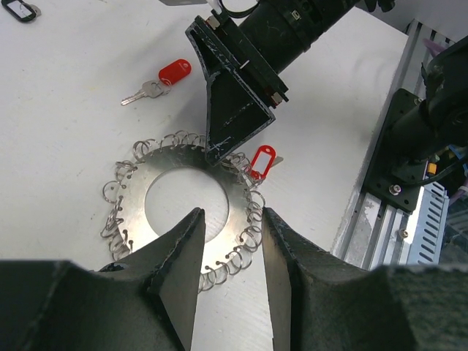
forward reach from fingertips to the silver key at [151, 89] (metres): 0.223
the red-tagged key at [172, 73] L/R of the gripper: left
forward fingertip travel left to the red-tagged key at [172, 73] (metres): 0.247
hand lateral shift for the silver key at [151, 89] (metres): left: 0.104
